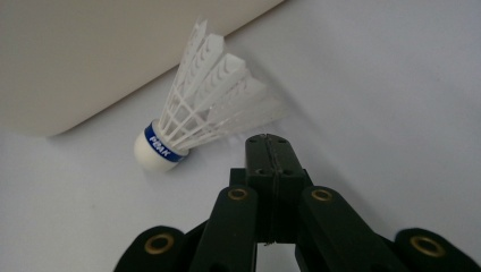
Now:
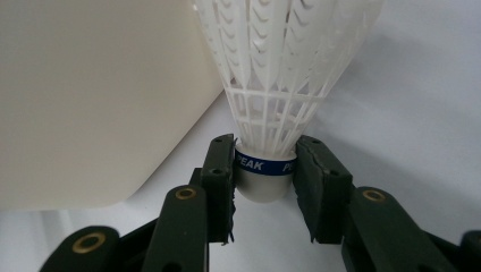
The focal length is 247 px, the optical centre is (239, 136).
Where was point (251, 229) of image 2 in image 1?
[152, 187]
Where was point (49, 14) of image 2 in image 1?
out of view
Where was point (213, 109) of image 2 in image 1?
[155, 91]
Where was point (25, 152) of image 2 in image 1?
out of view
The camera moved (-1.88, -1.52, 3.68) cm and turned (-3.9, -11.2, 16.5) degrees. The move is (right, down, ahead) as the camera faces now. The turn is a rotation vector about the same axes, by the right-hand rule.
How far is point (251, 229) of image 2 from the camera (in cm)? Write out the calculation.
Match in image 1: (152, 187)
Lens distortion: small
Without the rotation = (152, 187) rotated by (3.9, 11.2, -16.5) degrees = (218, 183)
Parallax in y = 183 − 229 = -46 px
Pixels from centre = 183 − 136 = 47 px
Depth = (focal length × move down − pixels from centre × move ahead) ÷ parallax = (247 × (-1.52) − 47 × 3.68) ÷ (-46) = (-375.44 − 172.96) ÷ (-46) = -548.4 ÷ (-46) = 11.9 cm
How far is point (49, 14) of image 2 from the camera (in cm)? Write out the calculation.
Match in image 1: out of view, so can't triangulate
Depth by eye ≈ 6.5 cm
